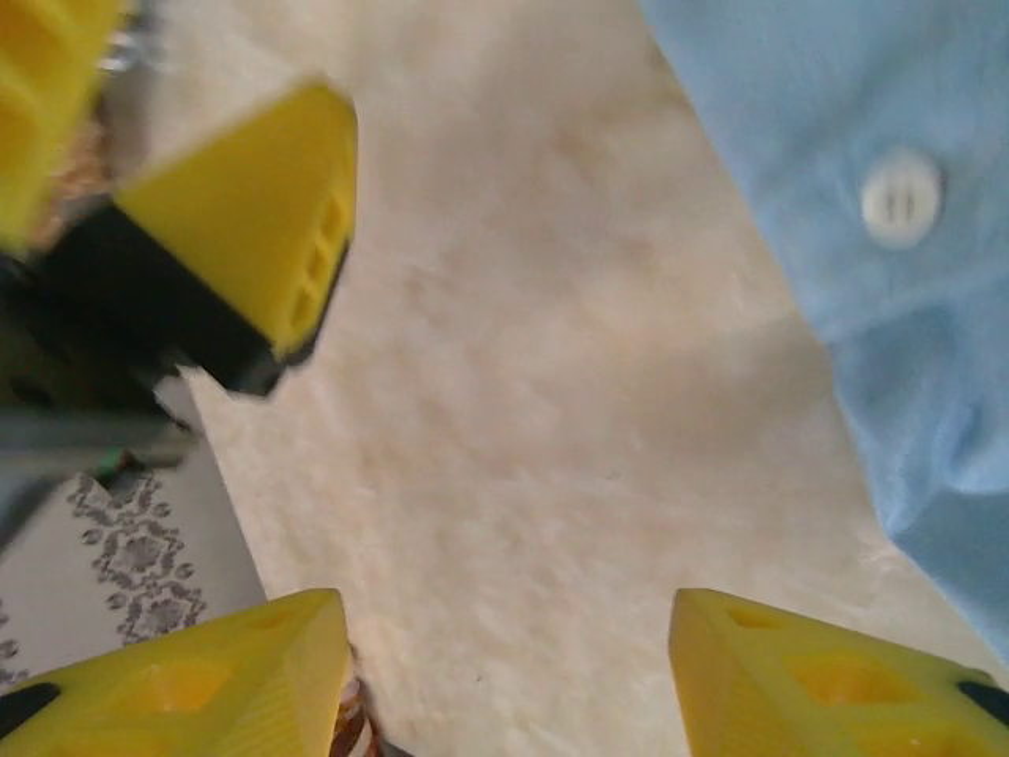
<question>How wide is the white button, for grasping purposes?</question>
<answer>0.6 inches</answer>
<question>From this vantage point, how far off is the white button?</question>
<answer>4.8 inches</answer>
